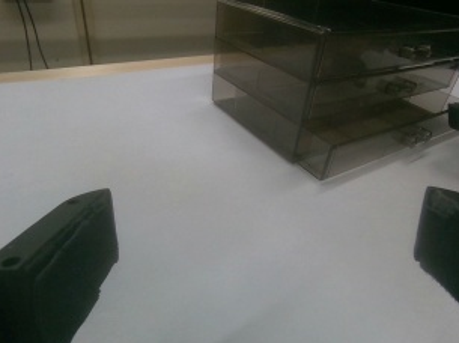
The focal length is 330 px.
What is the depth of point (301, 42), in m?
0.231
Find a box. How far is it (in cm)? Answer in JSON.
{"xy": [343, 75], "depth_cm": 24.6}
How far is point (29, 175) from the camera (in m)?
0.228
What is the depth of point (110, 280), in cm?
16.9
